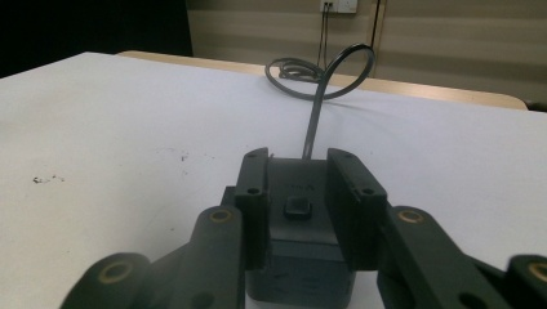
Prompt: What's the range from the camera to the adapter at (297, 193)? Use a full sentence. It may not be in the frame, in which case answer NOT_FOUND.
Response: In camera coordinates, the adapter at (297, 193) has a depth of 5.1 inches.

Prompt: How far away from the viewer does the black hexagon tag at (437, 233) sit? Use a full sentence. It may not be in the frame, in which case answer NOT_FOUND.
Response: NOT_FOUND

